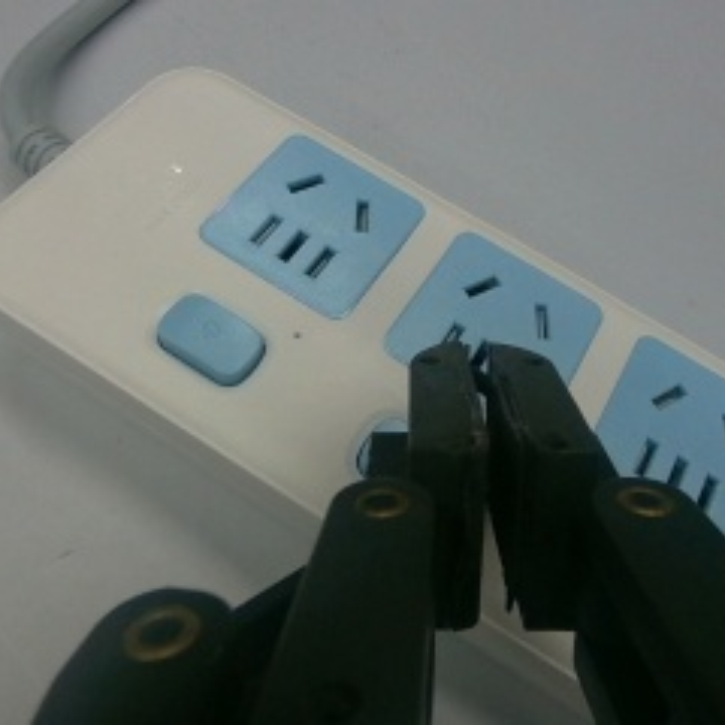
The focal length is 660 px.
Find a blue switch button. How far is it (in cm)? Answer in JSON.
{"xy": [209, 333], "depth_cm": 11.6}
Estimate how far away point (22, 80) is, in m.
0.157
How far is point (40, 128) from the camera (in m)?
0.143
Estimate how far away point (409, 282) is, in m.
0.129
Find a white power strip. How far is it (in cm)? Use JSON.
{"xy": [155, 228], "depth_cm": 12.5}
